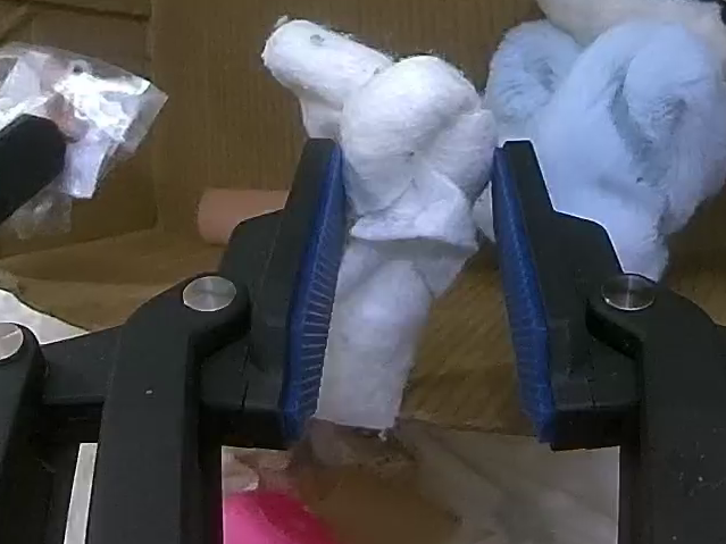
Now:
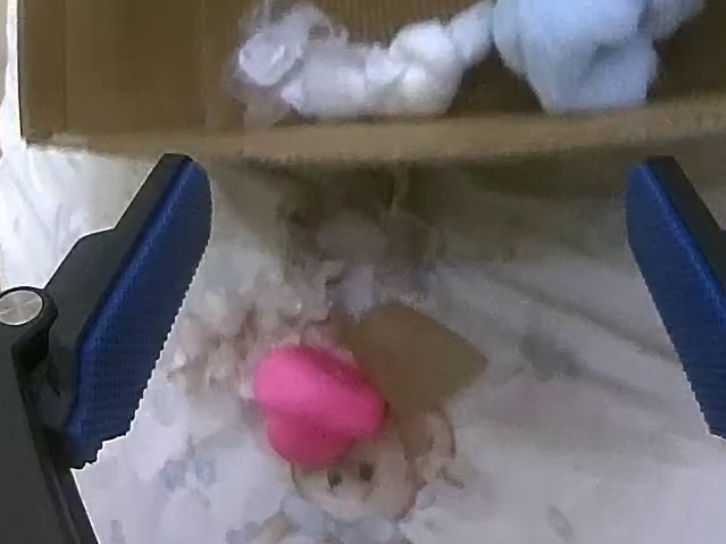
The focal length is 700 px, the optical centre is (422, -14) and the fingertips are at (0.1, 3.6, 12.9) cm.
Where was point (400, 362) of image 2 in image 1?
[366, 520]
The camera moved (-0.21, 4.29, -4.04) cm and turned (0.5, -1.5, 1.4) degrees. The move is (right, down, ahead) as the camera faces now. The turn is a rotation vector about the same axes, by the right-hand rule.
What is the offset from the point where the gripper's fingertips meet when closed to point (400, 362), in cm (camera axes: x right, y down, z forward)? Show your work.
Same point in image 1: (366, 520)
Lens distortion: too large to triangulate
Estimated depth ≈ 21.8 cm
Right of the camera ≈ -0.8 cm
Down from the camera ≈ 13.0 cm
Offset = (right, down, depth) - fingertips = (-0.8, 13.0, 21.8) - (0.1, 3.6, 12.9) = (-0.9, 9.4, 8.9) cm
Is that point where the fingertips would close? no
